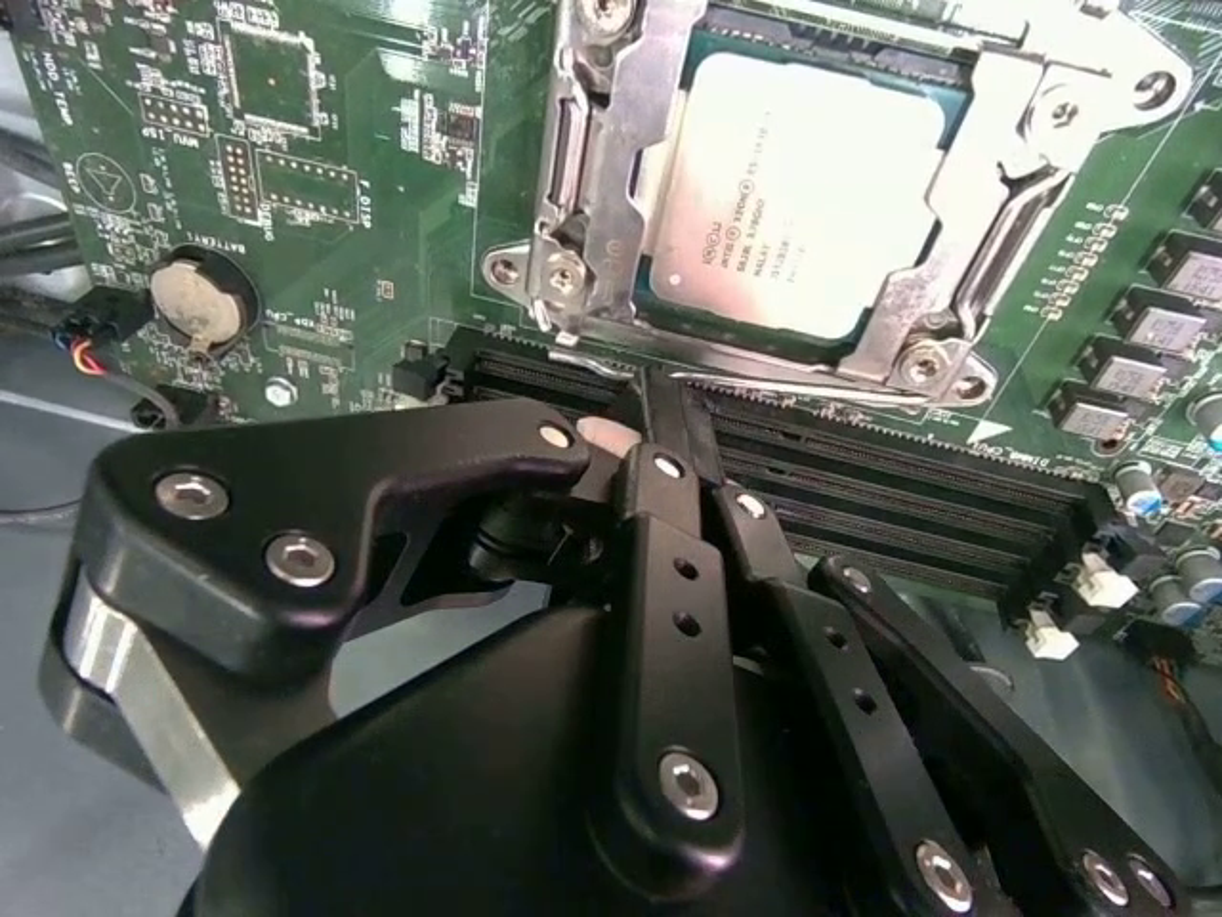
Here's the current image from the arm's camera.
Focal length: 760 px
> If a text caption were centered exactly between the metal-framed socket and the round coin battery at x=197, y=298, on which side of the caption would the metal-framed socket be: left or right?
a: right
b: left
a
> Would a leftward swipe starting at the round coin battery at x=197, y=298, as seen by the camera, head toward the metal-framed socket?
a: yes
b: no
b
> Which side should I shove the cpu from, left or right, so it slides out of the frame across the closer side edge?
a: right
b: left
b
> Which side of centre would the cpu appear on in a copy of this photo wrongly mirrored left-to-right once, left or right?
a: left
b: right
a
